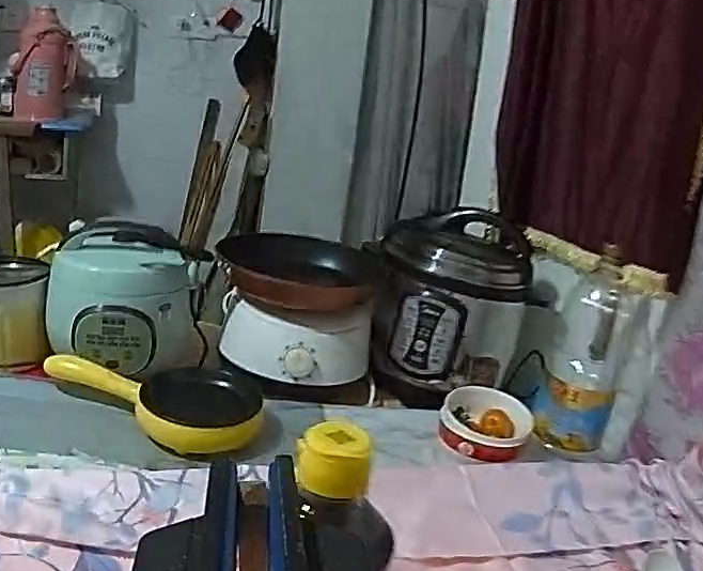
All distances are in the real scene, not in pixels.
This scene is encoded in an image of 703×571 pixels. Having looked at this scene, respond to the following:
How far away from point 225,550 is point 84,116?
2.156 meters

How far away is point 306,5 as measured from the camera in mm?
2132

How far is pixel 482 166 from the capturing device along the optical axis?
1.297 meters

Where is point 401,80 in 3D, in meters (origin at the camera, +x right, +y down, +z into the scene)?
(0.191, -0.729, 2.279)

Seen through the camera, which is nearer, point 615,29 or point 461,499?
point 461,499

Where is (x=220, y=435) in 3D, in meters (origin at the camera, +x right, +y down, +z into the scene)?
(-0.142, 0.166, 0.702)

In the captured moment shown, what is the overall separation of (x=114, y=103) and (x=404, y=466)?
77.56 inches

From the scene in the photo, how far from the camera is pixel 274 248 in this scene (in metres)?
1.027

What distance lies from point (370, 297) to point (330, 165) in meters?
1.437

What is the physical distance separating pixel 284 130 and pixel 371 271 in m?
1.387

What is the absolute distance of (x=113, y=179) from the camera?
91.57 inches

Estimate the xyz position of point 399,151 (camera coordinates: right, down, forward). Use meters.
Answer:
(0.178, -0.482, 2.345)

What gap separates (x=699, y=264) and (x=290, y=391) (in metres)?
0.561

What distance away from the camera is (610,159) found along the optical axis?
912mm

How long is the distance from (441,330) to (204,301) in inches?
13.90

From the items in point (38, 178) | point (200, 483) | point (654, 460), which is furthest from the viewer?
point (38, 178)

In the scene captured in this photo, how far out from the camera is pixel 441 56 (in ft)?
7.516

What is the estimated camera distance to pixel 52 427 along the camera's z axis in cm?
69.5

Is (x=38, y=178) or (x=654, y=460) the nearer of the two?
(x=654, y=460)

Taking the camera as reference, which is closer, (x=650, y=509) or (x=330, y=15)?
(x=650, y=509)

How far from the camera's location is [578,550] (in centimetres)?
63.3

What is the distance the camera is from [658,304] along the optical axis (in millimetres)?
778

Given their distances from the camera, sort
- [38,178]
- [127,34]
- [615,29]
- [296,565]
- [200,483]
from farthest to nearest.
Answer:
[127,34]
[38,178]
[615,29]
[200,483]
[296,565]
